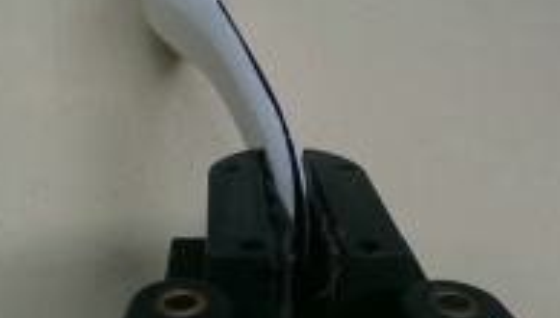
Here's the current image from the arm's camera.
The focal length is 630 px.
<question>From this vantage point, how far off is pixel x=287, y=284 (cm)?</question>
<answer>8.8 centimetres.</answer>
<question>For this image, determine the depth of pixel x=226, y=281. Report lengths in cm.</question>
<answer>7.9 centimetres.</answer>
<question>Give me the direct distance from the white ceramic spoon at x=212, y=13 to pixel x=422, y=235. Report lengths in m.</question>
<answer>0.081 metres.</answer>
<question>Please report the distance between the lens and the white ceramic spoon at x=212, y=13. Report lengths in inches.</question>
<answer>4.5 inches.</answer>
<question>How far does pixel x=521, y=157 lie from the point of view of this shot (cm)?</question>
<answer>19.4 centimetres.</answer>
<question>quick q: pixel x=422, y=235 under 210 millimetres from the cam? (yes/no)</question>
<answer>Yes.</answer>
